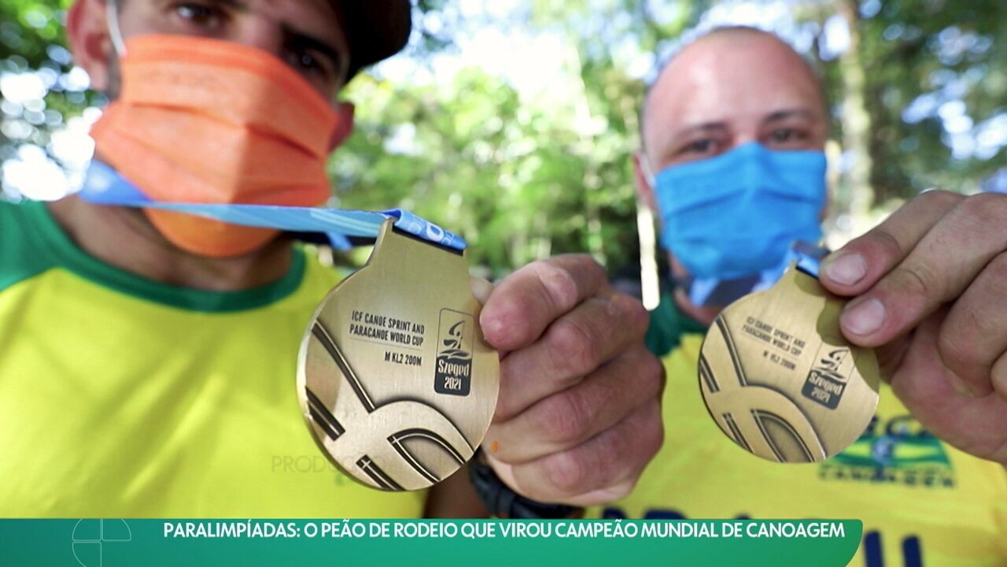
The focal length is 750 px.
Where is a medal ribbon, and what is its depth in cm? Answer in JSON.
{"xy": [270, 215], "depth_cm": 32.2}
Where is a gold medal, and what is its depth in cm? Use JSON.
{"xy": [400, 367], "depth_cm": 25.8}
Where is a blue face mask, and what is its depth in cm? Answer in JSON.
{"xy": [741, 211], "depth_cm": 53.4}
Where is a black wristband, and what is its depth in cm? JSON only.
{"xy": [510, 498], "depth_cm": 38.1}
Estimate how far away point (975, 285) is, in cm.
31.7
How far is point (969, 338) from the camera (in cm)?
31.4
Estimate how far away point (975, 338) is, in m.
0.313
